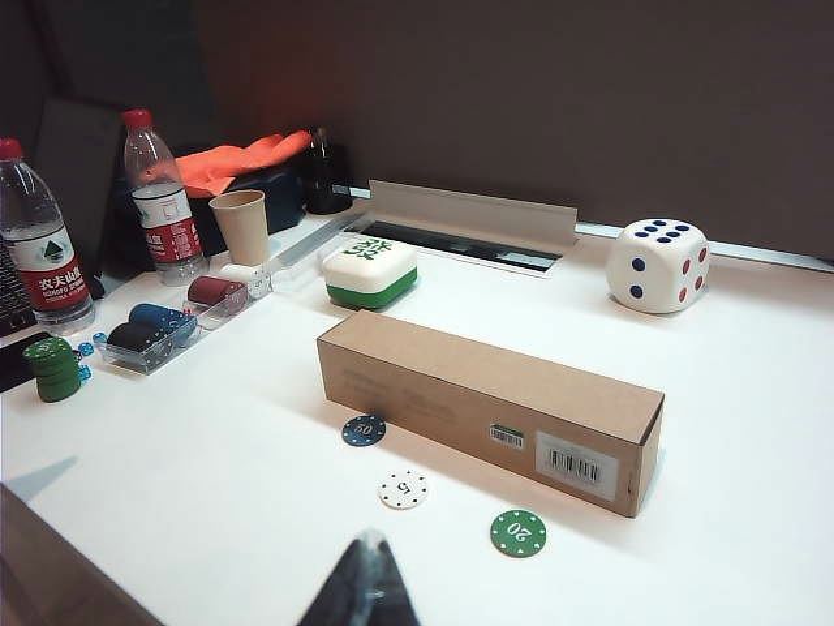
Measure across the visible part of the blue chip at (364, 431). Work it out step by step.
True span ≈ 3.7 cm
Endpoints: (343, 431), (385, 431)
Span in pixels = 385 - 343 = 42 px
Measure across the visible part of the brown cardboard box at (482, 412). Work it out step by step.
True span ≈ 8.9 cm
Endpoints: (471, 454), (501, 349)
Span in pixels = √((501 - 471)² + (454 - 349)²) = 109 px
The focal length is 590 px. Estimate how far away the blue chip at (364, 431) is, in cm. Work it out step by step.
Depth = focal length × true span / span in pixels = 590 × 3.7 / 42 = 52.0 cm
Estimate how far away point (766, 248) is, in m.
0.720
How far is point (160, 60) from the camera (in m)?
3.002
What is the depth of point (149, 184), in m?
0.745
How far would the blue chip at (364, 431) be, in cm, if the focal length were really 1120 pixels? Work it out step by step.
Depth = focal length × true span / span in pixels = 1120 × 3.7 / 42 = 98.7 cm
